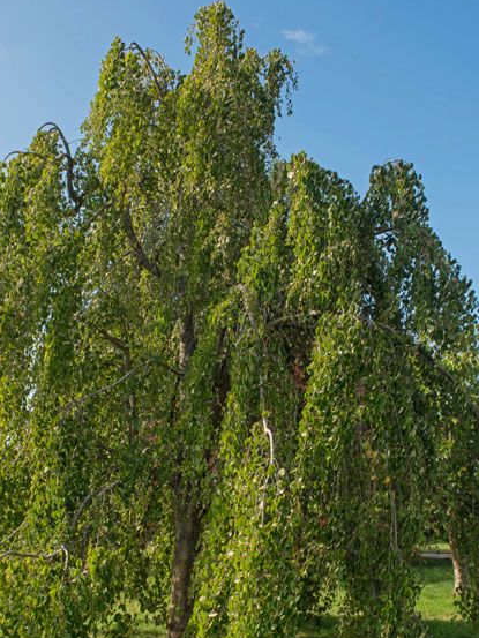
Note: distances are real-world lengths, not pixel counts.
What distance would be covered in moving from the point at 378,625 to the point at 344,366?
1705mm

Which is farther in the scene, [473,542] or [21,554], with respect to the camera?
[473,542]

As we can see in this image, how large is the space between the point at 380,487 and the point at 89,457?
2.08 meters

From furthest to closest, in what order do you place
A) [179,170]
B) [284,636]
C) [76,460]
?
[179,170]
[76,460]
[284,636]

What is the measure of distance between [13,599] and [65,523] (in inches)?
22.2

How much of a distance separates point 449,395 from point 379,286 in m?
0.98

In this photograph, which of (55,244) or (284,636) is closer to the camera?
(284,636)

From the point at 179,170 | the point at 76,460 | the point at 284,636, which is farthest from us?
the point at 179,170

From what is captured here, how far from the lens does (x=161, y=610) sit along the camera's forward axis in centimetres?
609

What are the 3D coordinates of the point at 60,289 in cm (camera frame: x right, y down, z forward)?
(-124, -21, 467)

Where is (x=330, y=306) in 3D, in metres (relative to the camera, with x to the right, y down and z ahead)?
(0.61, -0.08, 4.65)

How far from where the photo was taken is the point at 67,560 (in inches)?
161

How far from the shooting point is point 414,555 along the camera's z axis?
171 inches

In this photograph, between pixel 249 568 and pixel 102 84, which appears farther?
pixel 102 84

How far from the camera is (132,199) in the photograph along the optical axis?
5.89 meters

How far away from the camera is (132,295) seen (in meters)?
5.85

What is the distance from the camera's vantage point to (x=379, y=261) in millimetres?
5163

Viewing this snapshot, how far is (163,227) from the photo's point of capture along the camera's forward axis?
5824mm

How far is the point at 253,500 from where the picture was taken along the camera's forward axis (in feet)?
13.1

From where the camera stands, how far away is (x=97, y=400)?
4.97 meters

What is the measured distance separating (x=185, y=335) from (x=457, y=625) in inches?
179

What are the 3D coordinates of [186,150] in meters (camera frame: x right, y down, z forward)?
(-0.43, -1.33, 5.51)

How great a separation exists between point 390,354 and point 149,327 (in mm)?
2279
